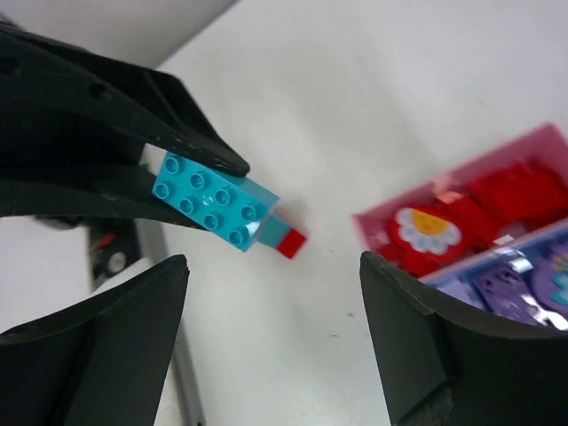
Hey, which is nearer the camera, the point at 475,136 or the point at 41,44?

the point at 41,44

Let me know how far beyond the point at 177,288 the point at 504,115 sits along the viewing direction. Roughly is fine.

roughly 0.21 metres

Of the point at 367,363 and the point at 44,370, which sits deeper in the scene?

the point at 367,363

